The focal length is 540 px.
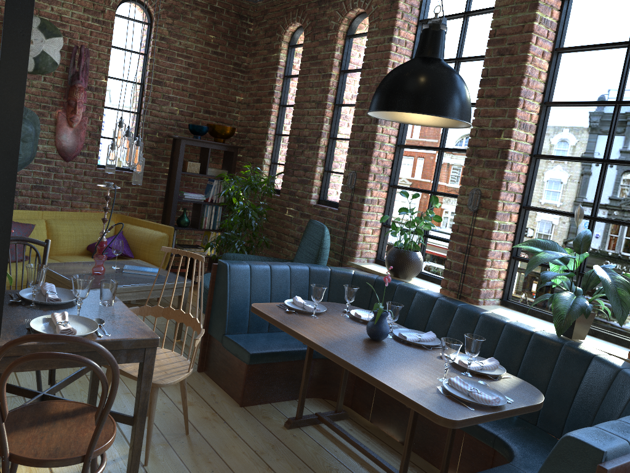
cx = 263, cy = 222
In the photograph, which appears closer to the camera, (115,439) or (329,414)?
(115,439)

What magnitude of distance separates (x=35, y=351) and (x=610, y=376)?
8.60ft

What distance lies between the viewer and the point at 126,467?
2588mm

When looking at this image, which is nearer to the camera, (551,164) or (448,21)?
(551,164)

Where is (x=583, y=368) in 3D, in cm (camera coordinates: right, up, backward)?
(164, -75, -278)

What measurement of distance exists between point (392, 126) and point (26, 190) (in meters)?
3.51

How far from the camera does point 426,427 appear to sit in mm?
3098

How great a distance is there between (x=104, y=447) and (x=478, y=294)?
2.57 meters

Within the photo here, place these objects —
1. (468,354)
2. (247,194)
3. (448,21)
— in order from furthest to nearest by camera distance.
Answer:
(247,194)
(448,21)
(468,354)

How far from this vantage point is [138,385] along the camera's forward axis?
235cm

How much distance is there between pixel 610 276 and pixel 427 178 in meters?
1.72

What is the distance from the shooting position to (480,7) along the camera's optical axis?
158 inches

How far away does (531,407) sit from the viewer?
238 centimetres

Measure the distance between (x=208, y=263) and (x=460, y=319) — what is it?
11.5 feet

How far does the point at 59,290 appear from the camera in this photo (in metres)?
2.74

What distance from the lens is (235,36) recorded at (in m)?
6.17

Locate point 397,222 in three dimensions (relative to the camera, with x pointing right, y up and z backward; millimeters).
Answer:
(1061, 4, -4285)

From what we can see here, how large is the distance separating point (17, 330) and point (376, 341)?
180cm

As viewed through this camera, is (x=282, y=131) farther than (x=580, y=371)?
Yes

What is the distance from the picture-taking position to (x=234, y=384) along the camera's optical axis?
3497 mm

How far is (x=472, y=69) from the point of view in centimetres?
404

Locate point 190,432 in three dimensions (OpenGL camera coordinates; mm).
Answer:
(-403, -1162, -3008)

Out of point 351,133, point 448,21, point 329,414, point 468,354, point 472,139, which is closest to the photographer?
point 468,354
